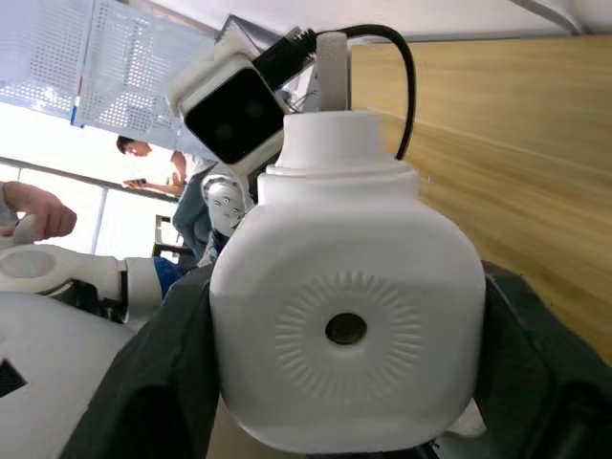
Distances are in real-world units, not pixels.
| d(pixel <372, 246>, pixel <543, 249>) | 288mm. |
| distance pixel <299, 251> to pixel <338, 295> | 12mm. |
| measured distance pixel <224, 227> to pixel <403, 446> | 262mm. |
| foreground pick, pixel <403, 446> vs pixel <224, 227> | Pixel <403, 446>. |
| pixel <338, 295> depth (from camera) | 73mm. |
